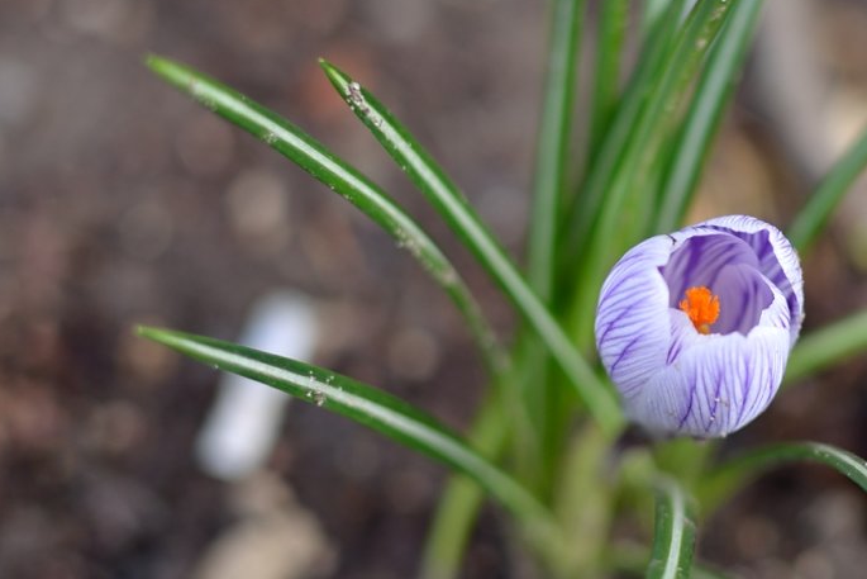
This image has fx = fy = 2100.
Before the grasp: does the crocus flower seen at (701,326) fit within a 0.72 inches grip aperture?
no

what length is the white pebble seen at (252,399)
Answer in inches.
~1.4 inches

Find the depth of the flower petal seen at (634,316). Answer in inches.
~10.4 inches

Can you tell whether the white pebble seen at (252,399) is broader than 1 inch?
no

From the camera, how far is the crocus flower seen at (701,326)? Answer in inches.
~11.1 inches

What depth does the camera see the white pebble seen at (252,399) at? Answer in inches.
~14.6 inches

